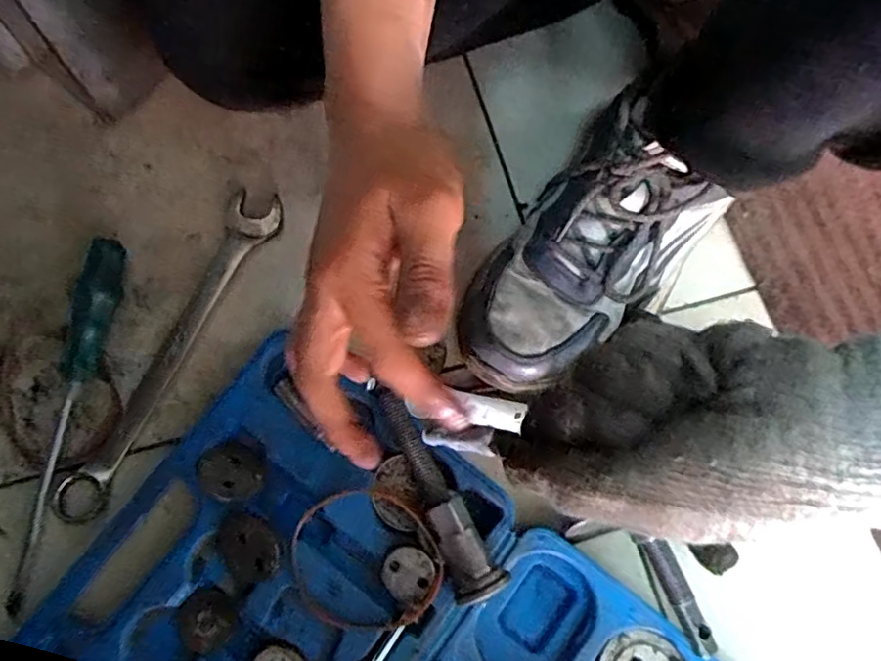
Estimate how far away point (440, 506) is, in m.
0.34
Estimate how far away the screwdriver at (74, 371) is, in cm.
39.3
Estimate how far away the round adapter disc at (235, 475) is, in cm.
37.1
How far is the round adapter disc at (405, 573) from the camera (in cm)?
35.1
